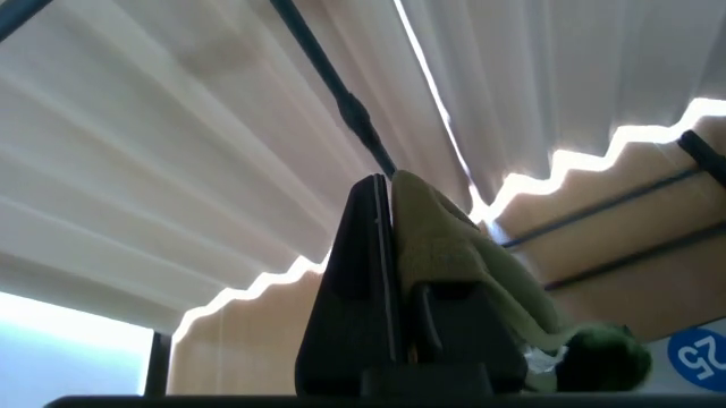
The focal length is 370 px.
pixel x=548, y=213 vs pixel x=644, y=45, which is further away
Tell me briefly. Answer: Pixel x=548, y=213, by depth.
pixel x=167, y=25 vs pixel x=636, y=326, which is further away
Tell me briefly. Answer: Pixel x=636, y=326, by depth.
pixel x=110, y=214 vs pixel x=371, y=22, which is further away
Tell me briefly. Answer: Pixel x=110, y=214, by depth.
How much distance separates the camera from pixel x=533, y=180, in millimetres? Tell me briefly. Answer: Somewhere near 1186 mm.
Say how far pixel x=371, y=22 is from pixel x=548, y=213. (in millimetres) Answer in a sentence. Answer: It's about 812 mm.
